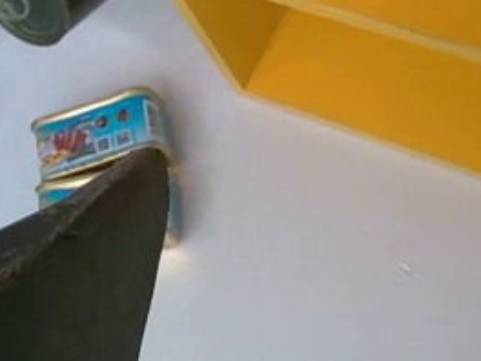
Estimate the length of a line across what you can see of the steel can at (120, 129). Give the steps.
Actual size ≈ 9.6 cm
Endpoints: (38, 143), (167, 122)
Size in the image = √((167 - 38)² + (143 - 122)²) = 131 px
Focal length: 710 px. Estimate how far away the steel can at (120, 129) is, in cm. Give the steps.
Depth = focal length × actual size / size in the image = 710 × 9.6 / 131 = 52.0 cm
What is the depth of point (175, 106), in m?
0.587
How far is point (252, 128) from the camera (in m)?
0.566
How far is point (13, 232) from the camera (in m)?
0.097
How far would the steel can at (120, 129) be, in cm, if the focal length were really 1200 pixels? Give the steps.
Depth = focal length × actual size / size in the image = 1200 × 9.6 / 131 = 87.9 cm
